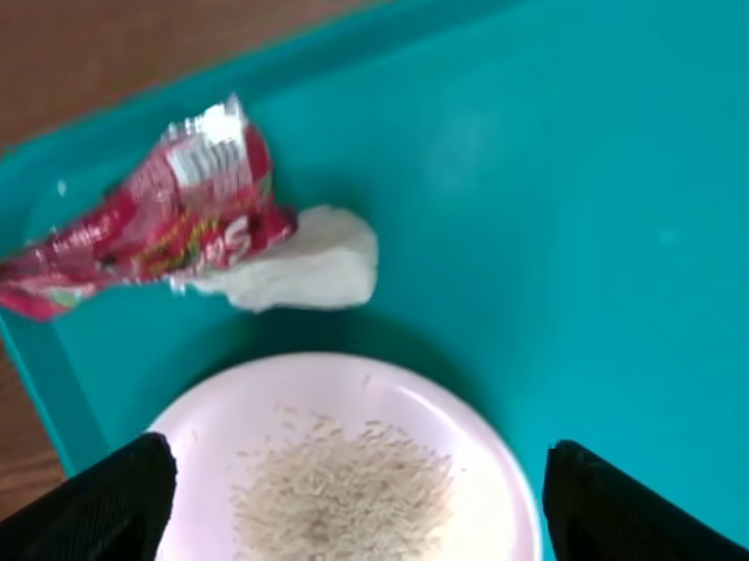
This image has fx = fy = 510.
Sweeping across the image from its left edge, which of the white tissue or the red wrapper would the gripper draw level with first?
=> the red wrapper
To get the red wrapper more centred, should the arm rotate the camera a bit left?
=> yes
